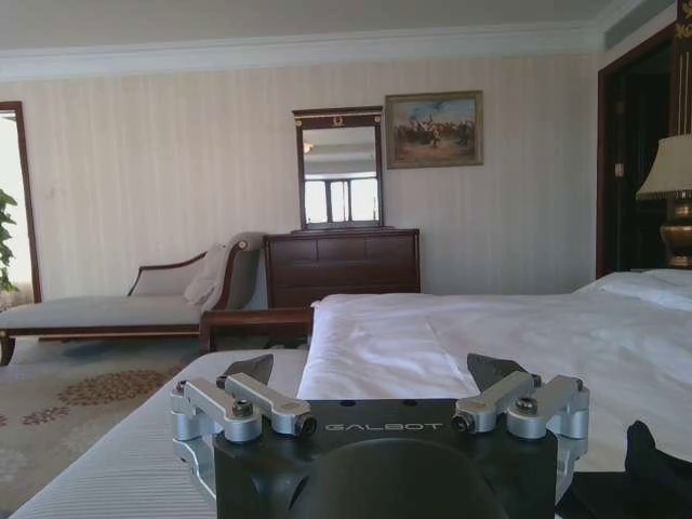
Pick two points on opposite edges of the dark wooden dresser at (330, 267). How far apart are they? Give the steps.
Actual size ≈ 112.5 cm
Edge pixels: (266, 270), (418, 264)
Size in pixels = √((418 − 266)² + (270 − 264)²) = 152 px
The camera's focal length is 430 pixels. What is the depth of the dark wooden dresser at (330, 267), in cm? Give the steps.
Depth = focal length × actual size ÷ size in pixels = 430 × 112.5 ÷ 152 = 318.3 cm
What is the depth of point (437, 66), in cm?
347.1
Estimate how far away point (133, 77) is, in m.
3.506
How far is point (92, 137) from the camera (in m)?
3.552
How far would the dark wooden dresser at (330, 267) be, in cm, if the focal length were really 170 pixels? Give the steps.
Depth = focal length × actual size ÷ size in pixels = 170 × 112.5 ÷ 152 = 125.8 cm
